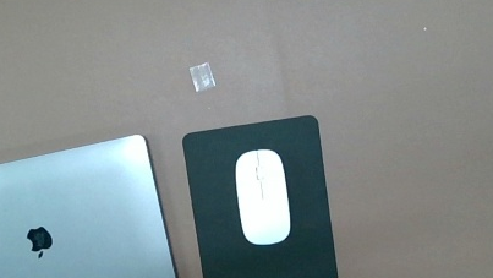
width of the mouse - 61 millimetres
depth reading for the mouse - 568 millimetres
length of the mouse - 115 millimetres
camera-to-laptop distance - 576 millimetres
Euclidean the mouse located at (262, 190)–the laptop located at (50, 240) - 265 millimetres
